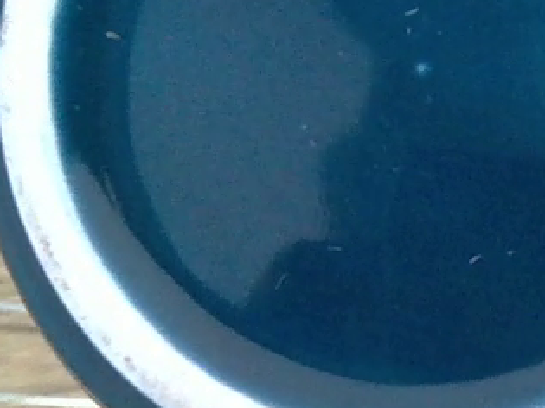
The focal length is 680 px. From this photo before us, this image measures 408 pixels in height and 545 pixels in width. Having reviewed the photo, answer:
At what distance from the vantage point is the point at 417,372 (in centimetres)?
6.5

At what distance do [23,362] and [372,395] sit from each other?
0.223 meters

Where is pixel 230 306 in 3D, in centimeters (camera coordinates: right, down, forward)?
(-0.4, 1.1, 7.1)

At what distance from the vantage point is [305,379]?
6.7 centimetres

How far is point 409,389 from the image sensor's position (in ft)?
0.210

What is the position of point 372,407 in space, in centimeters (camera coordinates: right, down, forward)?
(1.0, 2.0, 6.4)

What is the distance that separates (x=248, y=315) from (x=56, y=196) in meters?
0.023

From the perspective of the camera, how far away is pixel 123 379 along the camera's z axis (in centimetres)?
7.1

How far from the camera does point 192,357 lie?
0.070m

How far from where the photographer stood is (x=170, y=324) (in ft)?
0.233

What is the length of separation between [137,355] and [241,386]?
11mm

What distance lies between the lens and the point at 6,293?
0.859 feet

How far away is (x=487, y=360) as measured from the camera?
0.064 meters

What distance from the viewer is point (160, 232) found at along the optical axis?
0.074 metres

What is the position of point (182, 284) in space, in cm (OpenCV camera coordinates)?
(-0.9, 0.8, 7.2)
